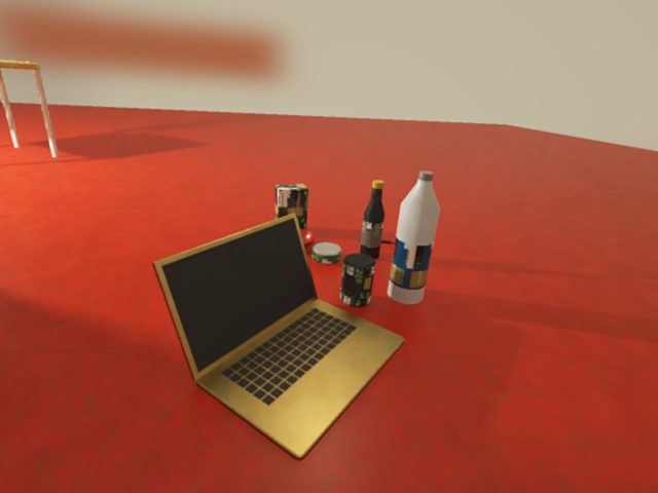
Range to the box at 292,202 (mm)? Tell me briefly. The box at 292,202 sits 1211 millimetres from the camera.
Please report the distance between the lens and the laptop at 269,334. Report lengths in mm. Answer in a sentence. The picture puts the laptop at 269,334 at a depth of 742 millimetres.
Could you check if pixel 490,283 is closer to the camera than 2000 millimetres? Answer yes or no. Yes
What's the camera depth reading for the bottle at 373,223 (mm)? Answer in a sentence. Seen from the camera, the bottle at 373,223 lies at a depth of 1066 millimetres.
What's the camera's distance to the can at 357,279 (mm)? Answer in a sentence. From the viewpoint of this photo, the can at 357,279 is 838 millimetres away.
